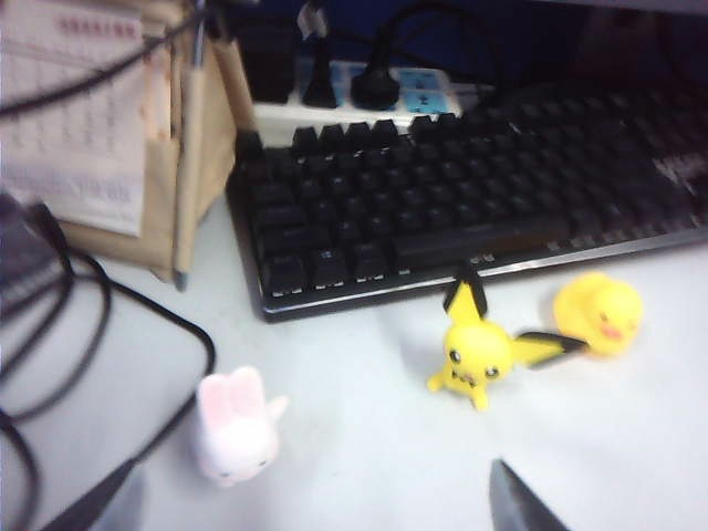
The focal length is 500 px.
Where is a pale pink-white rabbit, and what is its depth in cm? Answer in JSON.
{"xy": [237, 434], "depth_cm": 17.3}
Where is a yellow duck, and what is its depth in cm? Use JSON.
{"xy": [599, 309], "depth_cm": 26.5}
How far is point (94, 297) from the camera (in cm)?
27.3
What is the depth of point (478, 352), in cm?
22.3
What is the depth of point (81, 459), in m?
0.215
